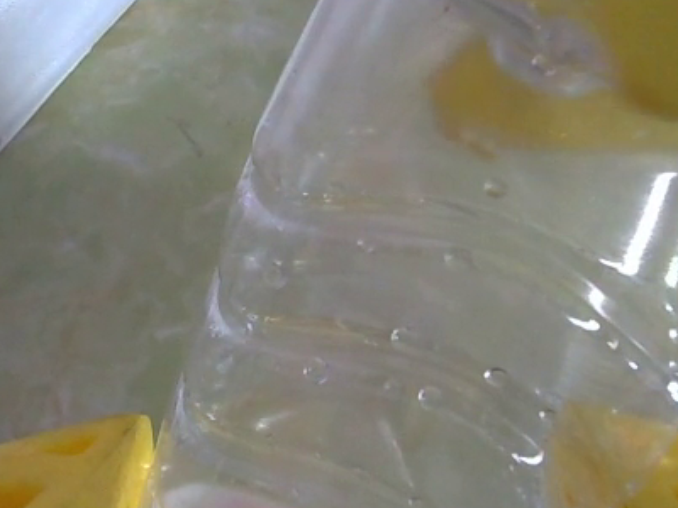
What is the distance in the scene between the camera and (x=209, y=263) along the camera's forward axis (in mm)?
325

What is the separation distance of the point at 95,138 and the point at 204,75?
0.072 m

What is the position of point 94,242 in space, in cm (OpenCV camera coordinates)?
(-11.6, -0.6, 31.7)

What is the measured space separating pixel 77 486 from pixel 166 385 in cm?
23.4

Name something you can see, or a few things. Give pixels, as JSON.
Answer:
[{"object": "clear bottle", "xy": [456, 297]}]

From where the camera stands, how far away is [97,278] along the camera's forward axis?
0.310m

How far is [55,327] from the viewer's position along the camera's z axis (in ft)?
0.973

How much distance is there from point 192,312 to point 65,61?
151mm

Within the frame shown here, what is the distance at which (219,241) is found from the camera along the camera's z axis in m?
0.331

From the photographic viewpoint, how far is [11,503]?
73mm

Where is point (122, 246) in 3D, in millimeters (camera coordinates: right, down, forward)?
(-103, -4, 320)

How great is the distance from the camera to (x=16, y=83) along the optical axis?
307 millimetres

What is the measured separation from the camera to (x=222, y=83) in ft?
1.226

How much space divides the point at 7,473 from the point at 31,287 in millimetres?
252

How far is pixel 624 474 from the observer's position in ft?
0.241
